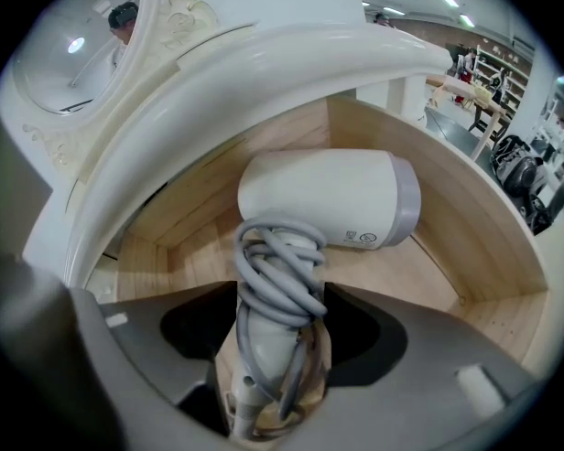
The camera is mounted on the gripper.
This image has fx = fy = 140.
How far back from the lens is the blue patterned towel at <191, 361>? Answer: I can't tell, because I don't see any blue patterned towel.
Do you see a white hair dryer anywhere? Write 1 for yes and 0 for no. Answer: 1
Estimate how far point <370, 112> lies from point <363, 275> in the physical scene. Answer: Roughly 14.4 cm in a straight line.
